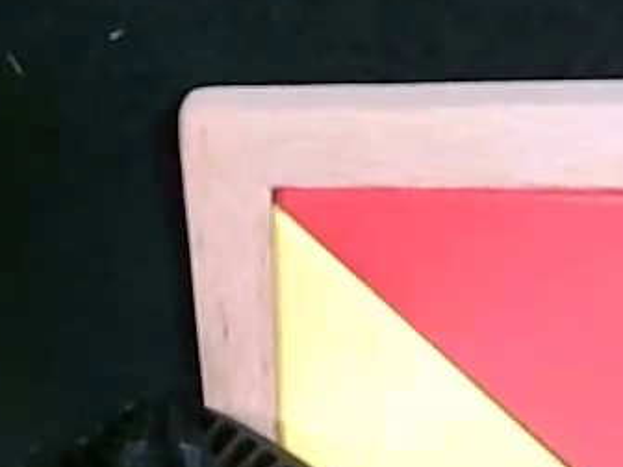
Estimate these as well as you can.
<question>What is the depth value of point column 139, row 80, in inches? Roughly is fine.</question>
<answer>4 in</answer>
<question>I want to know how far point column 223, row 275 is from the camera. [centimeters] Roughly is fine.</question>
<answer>11 cm</answer>
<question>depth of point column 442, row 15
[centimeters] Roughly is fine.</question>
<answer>9 cm</answer>
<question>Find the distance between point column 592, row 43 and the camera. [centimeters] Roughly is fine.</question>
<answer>9 cm</answer>
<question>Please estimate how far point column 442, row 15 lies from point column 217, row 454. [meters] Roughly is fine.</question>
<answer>0.06 m</answer>
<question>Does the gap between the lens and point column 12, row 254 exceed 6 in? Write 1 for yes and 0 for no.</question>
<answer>0</answer>
